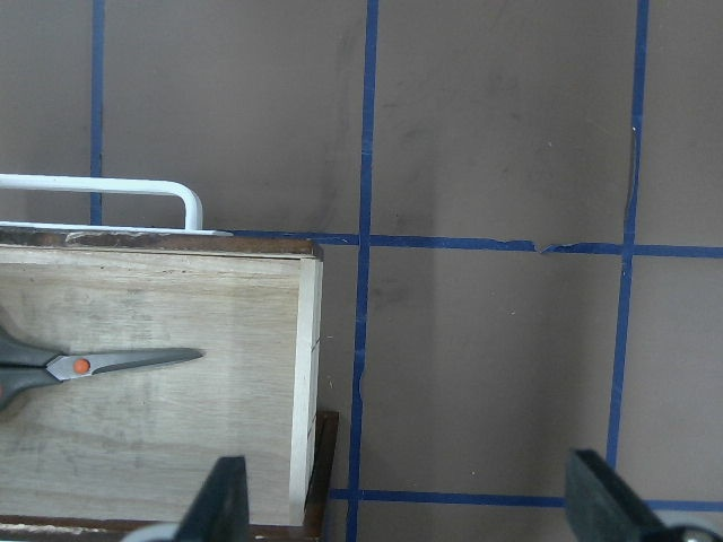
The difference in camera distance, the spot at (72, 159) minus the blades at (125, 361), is 4.8 inches.
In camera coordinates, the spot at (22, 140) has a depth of 18.4 inches.
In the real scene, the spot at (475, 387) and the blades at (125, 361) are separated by 11.6 inches, point to point.
